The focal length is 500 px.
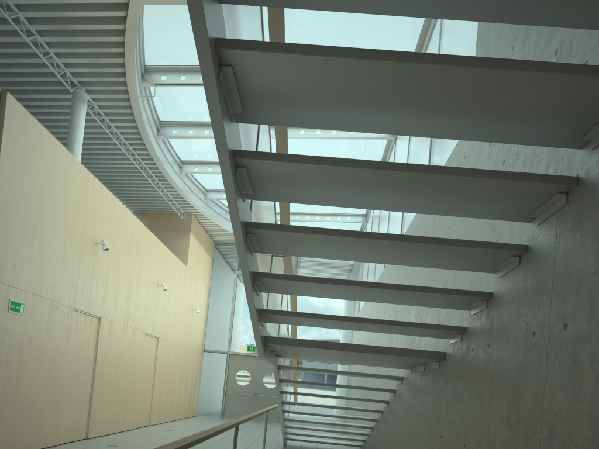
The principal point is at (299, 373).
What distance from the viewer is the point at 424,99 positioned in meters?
1.91

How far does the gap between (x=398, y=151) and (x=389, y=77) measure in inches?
302

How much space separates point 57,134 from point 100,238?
99.0 inches

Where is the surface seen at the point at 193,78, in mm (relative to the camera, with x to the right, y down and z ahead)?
(-1633, -4541, 7643)

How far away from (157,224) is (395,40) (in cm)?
820

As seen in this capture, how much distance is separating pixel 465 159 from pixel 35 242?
16.9ft

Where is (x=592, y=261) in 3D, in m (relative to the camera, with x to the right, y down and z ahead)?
(1.17, -0.45, 1.99)

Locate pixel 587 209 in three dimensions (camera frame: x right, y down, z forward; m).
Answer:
(1.19, -0.68, 2.06)

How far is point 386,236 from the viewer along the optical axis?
2663 millimetres

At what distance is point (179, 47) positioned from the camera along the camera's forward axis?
7.11 m

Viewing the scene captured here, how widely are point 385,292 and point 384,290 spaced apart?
0.17ft

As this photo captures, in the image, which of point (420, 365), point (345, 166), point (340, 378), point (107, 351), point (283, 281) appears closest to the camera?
point (345, 166)

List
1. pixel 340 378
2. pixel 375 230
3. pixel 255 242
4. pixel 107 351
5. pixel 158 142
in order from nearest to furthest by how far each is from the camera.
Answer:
pixel 255 242
pixel 107 351
pixel 158 142
pixel 375 230
pixel 340 378

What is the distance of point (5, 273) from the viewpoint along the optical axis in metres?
5.70

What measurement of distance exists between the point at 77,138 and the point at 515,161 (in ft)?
21.7

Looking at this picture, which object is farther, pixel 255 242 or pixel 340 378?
pixel 340 378

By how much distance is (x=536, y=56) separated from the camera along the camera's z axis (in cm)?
277

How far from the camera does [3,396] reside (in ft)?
19.2

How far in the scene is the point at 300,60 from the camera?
175 centimetres

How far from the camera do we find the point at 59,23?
5.99 metres

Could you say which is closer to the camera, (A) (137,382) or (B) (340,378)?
(A) (137,382)

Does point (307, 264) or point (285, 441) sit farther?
point (307, 264)

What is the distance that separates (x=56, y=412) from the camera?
23.4 ft
